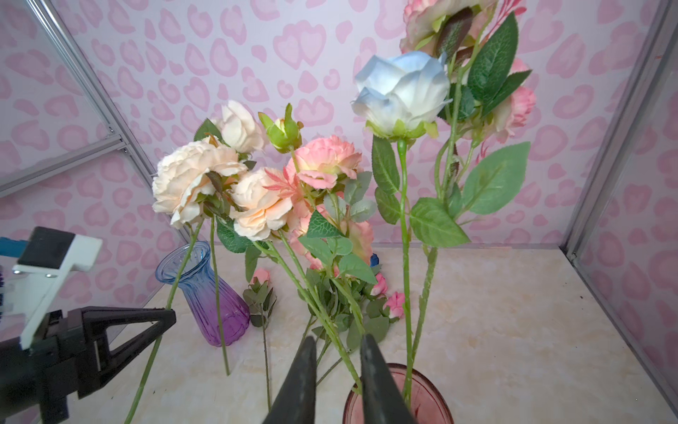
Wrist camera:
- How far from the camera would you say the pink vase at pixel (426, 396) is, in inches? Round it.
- 9 in
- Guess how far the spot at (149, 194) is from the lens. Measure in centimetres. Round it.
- 80 cm
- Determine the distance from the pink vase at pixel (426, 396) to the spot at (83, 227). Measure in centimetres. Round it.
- 88 cm
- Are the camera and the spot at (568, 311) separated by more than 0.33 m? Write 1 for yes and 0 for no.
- 1
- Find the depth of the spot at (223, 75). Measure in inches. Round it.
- 23 in
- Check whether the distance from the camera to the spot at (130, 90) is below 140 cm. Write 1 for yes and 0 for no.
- 1
